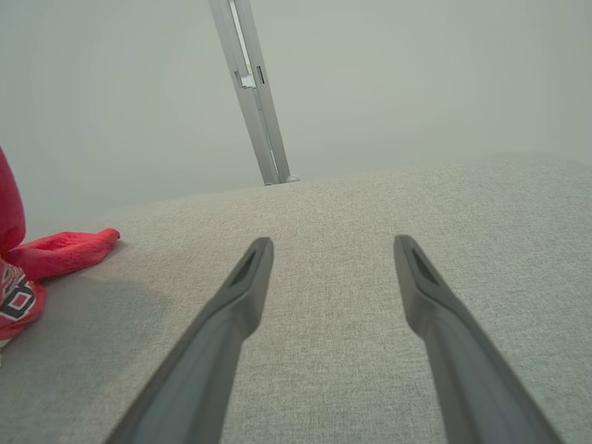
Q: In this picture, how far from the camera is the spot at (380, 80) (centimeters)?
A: roughly 58.7 cm
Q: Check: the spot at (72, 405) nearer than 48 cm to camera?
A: yes
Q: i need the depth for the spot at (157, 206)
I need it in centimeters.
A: roughly 45.0 cm
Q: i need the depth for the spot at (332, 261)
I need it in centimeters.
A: roughly 27.1 cm
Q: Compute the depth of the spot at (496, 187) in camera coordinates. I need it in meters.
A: roughly 0.324 m
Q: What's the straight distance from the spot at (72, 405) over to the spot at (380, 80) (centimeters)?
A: roughly 63.6 cm
